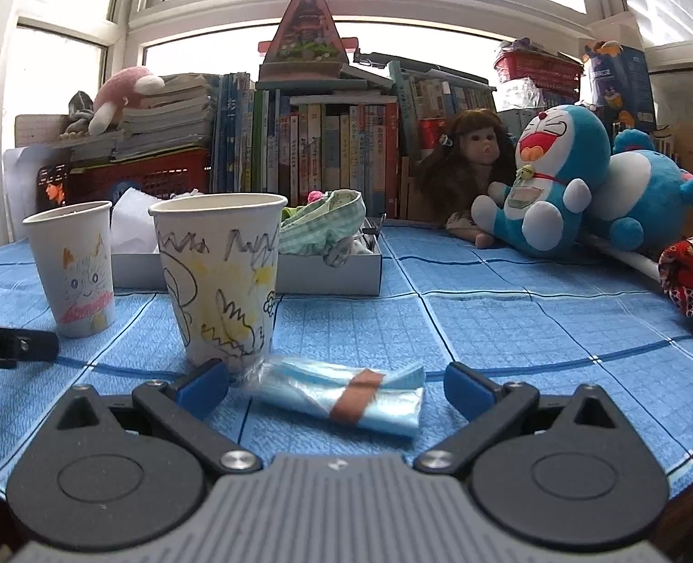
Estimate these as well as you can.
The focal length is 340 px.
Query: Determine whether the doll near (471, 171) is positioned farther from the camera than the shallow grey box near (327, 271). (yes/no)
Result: yes
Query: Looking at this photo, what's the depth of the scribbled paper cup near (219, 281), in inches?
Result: 6.1 inches
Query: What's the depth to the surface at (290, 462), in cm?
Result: 5.6 centimetres
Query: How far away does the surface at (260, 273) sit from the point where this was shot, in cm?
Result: 16.8 centimetres
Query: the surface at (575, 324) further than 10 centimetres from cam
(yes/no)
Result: yes
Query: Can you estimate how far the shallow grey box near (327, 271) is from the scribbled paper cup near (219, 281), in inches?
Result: 5.0 inches
